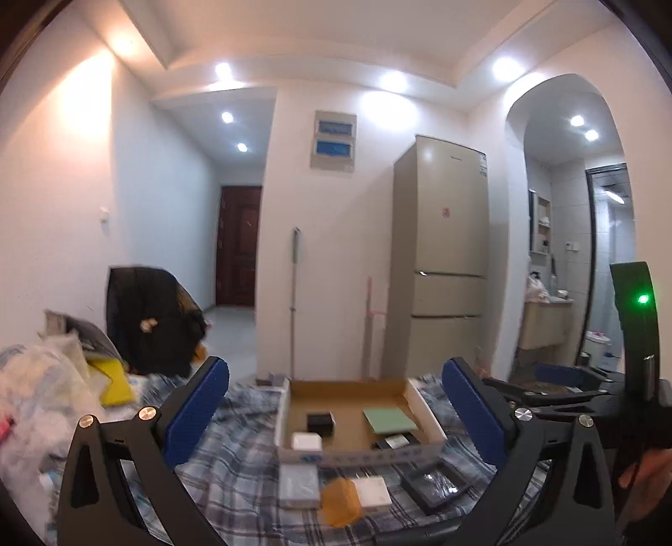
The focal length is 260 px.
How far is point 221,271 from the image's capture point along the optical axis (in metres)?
4.260

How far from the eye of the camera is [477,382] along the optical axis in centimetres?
8.4

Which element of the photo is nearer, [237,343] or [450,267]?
[450,267]

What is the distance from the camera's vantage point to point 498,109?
138.9 cm

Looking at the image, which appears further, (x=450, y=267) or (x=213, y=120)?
(x=213, y=120)

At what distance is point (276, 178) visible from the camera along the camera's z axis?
1710 mm

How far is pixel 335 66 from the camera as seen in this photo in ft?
4.766

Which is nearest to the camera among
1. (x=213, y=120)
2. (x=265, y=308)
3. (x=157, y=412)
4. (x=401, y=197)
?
(x=157, y=412)

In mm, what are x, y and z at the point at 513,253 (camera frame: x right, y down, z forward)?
(1274, -217, 1522)

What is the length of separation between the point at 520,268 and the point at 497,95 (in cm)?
141.2

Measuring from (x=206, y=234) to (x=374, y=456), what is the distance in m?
4.189

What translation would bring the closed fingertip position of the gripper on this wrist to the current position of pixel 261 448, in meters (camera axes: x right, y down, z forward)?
(-0.110, 0.209, 0.184)

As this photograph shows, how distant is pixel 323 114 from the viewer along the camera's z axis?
1686 millimetres

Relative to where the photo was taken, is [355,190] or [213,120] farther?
[213,120]

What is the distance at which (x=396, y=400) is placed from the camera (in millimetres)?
465

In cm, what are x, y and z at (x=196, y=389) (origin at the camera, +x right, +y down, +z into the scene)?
(-5.2, 3.9, 8.0)

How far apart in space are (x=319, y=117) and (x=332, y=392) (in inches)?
75.84

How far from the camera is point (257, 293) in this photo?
177.1 centimetres

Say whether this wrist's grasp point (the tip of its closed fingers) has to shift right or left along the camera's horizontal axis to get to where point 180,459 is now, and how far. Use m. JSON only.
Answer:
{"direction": "left", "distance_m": 0.052}

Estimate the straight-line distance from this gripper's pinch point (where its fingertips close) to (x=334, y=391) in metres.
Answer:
0.377

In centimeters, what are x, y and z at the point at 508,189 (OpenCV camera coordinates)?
(125.1, -68.1, 147.1)

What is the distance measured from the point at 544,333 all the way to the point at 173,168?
160.59 inches

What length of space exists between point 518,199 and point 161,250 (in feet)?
11.134

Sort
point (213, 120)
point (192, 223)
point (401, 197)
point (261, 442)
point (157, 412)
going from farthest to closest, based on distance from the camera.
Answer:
point (192, 223) → point (213, 120) → point (401, 197) → point (261, 442) → point (157, 412)

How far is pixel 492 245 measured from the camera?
169.9 cm

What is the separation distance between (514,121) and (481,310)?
4.975 feet

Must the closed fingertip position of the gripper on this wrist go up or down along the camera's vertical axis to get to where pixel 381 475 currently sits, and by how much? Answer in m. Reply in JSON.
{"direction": "down", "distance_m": 0.224}
